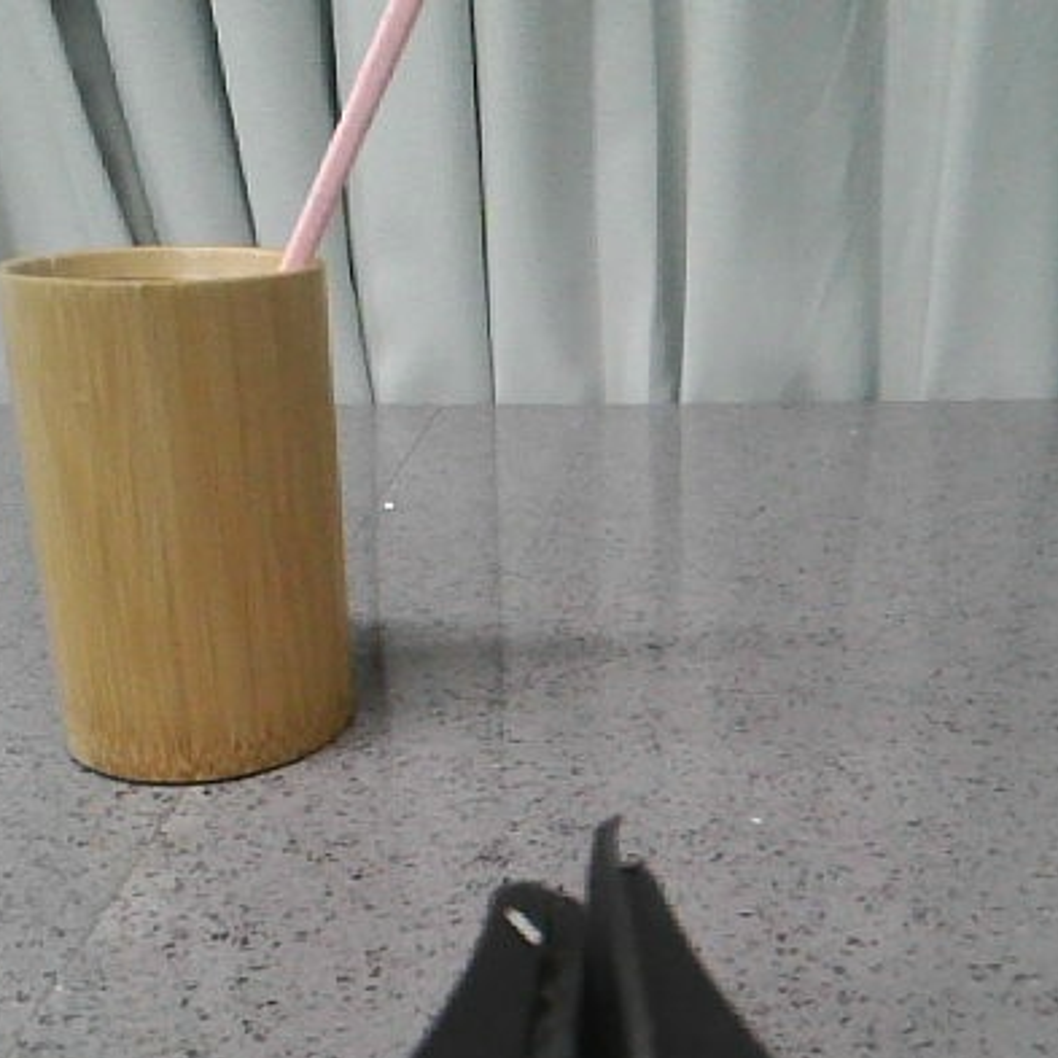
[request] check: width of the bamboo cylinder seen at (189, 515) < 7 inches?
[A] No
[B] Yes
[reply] B
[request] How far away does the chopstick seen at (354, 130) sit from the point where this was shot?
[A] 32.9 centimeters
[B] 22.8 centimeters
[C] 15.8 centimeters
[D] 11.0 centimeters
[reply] A
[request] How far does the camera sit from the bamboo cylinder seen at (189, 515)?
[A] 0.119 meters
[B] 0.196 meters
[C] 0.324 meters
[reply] C
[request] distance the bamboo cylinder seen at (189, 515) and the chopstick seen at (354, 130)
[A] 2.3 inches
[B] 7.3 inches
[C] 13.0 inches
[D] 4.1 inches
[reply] D
